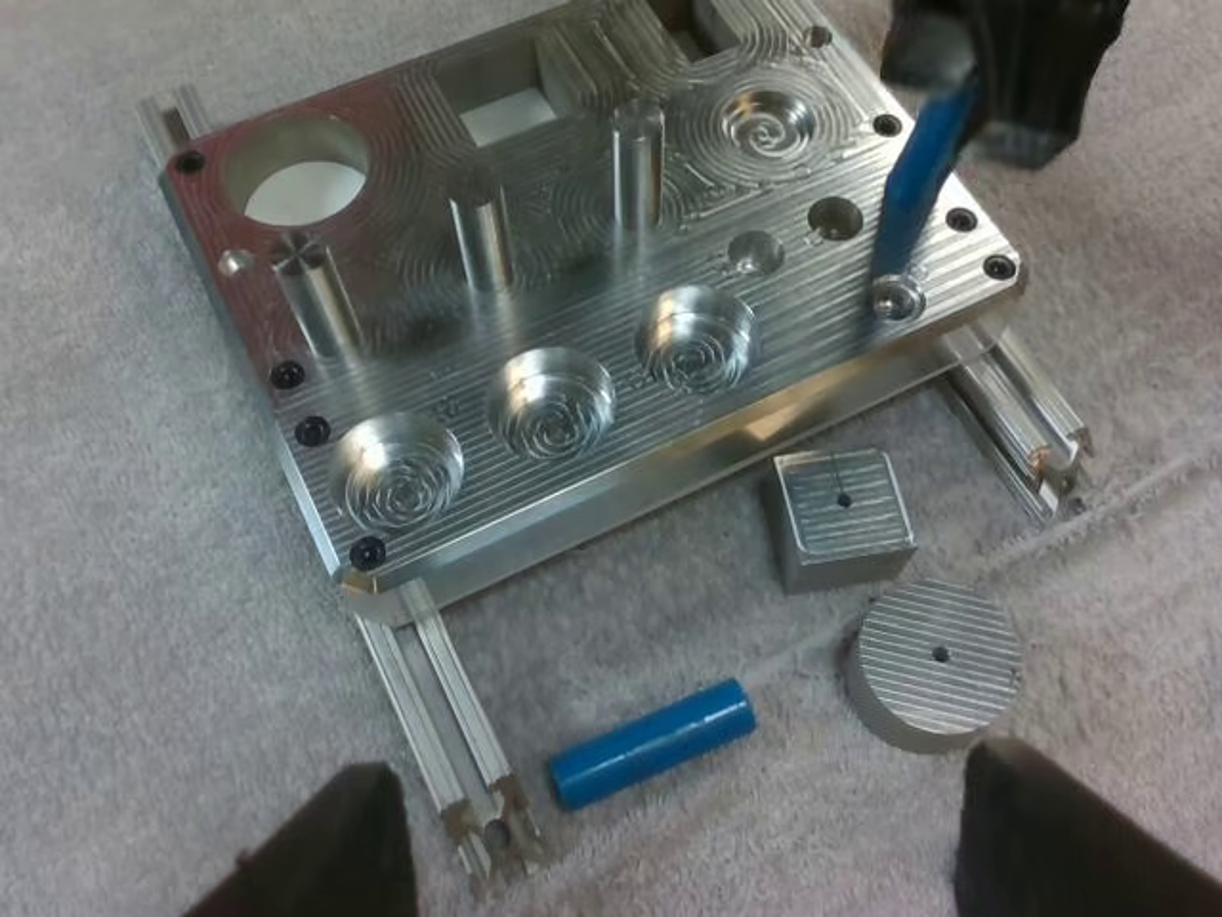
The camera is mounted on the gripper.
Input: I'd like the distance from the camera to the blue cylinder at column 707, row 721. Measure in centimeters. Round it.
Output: 36 cm
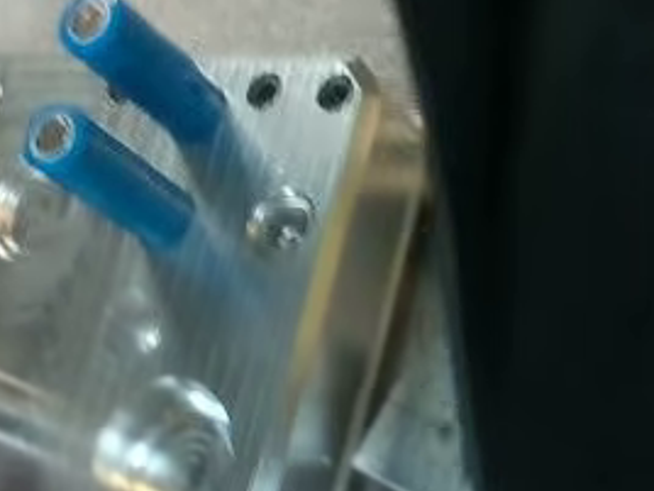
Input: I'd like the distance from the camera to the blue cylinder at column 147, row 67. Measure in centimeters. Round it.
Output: 37 cm
